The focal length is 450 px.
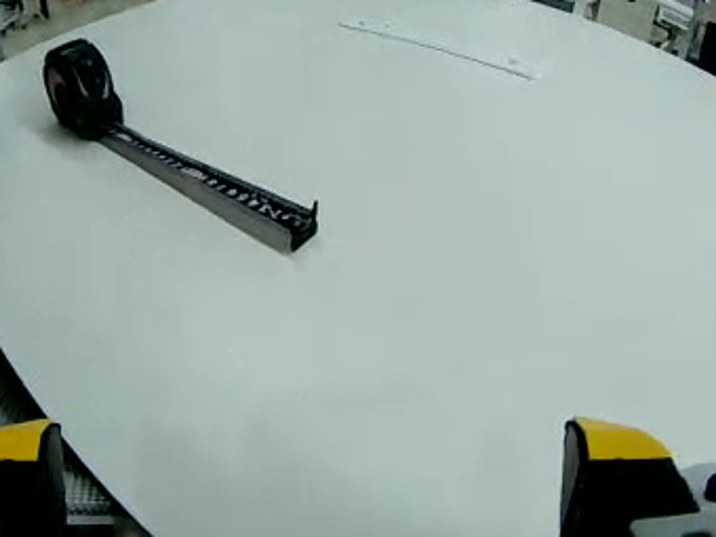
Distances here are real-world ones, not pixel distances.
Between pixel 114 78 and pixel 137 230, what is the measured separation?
0.29 m

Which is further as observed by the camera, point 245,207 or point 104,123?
point 104,123

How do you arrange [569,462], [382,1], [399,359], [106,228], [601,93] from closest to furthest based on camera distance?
[569,462] < [399,359] < [106,228] < [601,93] < [382,1]

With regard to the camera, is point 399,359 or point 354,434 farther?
point 399,359

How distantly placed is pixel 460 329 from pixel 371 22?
1.825 ft

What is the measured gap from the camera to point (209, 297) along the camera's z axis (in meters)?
0.24

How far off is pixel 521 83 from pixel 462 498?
480mm

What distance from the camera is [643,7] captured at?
7.779 feet

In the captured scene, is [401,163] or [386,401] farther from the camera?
[401,163]

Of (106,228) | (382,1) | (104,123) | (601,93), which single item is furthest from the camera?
(382,1)

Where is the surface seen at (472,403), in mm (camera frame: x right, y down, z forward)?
(57, 67, 208)

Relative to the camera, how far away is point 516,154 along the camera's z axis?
36.8 cm

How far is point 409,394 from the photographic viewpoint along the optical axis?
0.21 meters

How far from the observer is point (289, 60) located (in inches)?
18.90

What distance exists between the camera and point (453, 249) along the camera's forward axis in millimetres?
281

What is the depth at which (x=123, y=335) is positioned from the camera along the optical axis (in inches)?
8.42

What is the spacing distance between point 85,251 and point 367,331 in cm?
18.6

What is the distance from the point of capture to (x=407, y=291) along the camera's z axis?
254mm

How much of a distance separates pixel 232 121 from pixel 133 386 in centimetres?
26.0

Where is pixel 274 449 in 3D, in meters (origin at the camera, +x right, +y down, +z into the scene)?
(-0.035, 0.081, 0.184)

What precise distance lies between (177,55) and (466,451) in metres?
0.54

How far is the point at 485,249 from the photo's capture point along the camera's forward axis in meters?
0.28

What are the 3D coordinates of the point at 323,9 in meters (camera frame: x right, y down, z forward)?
(-0.051, -0.432, 0.655)
